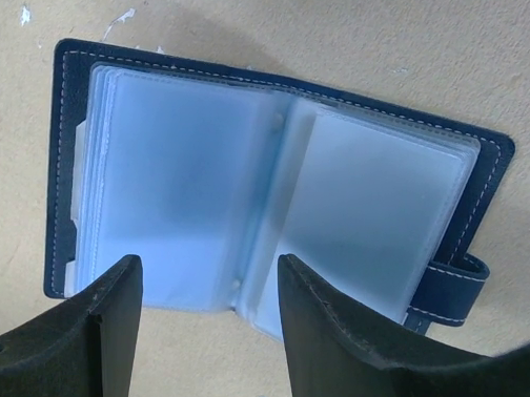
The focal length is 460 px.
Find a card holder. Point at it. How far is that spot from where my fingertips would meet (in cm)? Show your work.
Where the fingertips would meet: at (208, 263), depth ≈ 15.0 cm
Card holder: at (243, 167), depth ≈ 16.7 cm
Ahead = object depth − fingertip depth = 16.7 − 15.0 = 1.7 cm
Right of the fingertips ≈ 1.2 cm
Down from the fingertips ≈ -3.3 cm
Straight-line distance = √(ahead² + right² + down²) = √(1.7² + 1.2² + (-3.3)²) = 3.9 cm
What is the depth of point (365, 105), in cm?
15.8
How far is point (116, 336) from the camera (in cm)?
10.8
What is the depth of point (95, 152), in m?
0.158
